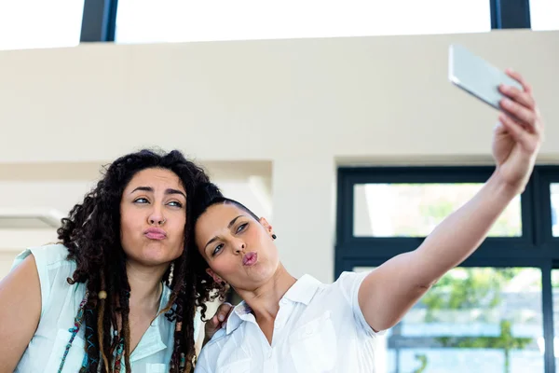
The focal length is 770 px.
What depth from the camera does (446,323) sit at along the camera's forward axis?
11.4 feet

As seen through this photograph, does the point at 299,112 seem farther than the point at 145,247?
Yes

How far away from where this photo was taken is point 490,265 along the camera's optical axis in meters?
3.42

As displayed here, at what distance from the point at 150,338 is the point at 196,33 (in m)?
2.12

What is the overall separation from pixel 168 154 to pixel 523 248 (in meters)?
1.84

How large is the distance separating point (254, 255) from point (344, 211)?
1.74 m

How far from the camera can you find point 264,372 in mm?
1707

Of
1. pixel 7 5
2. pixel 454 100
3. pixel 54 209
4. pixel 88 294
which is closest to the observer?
pixel 88 294

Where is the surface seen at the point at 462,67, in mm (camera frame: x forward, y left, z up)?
(1123, -265, 172)

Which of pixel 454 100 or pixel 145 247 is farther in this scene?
pixel 454 100

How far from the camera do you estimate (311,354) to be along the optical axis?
5.53 ft

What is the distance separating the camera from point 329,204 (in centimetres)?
340

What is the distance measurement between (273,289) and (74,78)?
221 cm

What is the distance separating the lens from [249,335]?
1.85 metres

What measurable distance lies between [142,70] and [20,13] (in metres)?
0.89

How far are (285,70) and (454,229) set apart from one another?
2.25 meters

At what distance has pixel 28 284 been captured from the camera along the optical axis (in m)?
1.89

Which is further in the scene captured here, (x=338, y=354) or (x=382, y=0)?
(x=382, y=0)

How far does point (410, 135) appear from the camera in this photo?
3.39 m

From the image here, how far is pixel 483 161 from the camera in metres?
3.44

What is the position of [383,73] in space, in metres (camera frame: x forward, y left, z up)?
(3.49, -0.47, 0.51)

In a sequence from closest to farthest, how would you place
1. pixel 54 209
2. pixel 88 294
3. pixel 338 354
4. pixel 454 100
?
pixel 338 354 → pixel 88 294 → pixel 454 100 → pixel 54 209

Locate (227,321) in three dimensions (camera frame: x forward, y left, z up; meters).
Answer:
(1.94, 0.13, -0.34)
